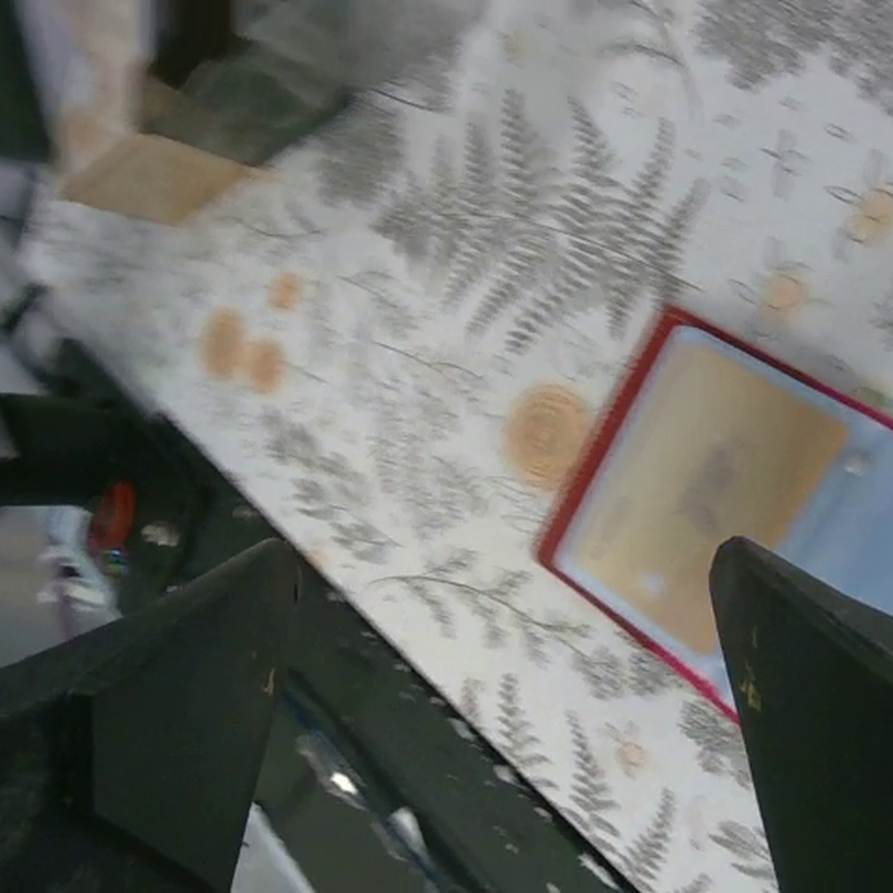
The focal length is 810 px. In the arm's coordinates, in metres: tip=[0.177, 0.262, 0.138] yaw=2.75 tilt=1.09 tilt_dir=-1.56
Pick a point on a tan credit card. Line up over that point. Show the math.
Tan credit card: at (728, 445)
Where the gripper would land: (757, 538)
Offset right in the picture ≈ -0.006 m
Offset up in the picture ≈ 0.029 m
Picture right, in the arm's axes = (cos(yaw), sin(yaw)) = (cos(2.75), sin(2.75)) = (-0.924, 0.382)
Picture up, in the arm's axes = (-sin(yaw), cos(yaw)) = (-0.382, -0.924)
Move = offset right × picture right + offset up × picture up = -0.006 × (-0.924, 0.382) + 0.029 × (-0.382, -0.924) = (-0.006, -0.029) m
Target = tip + move = (0.177, 0.262) + (-0.006, -0.029) = (0.171, 0.233) m
Distance to move = √((-0.006)² + (-0.029)²) = 0.030 m
Lined up before the move (within 0.02 m)? 0.030 ≥ 0.02, so no
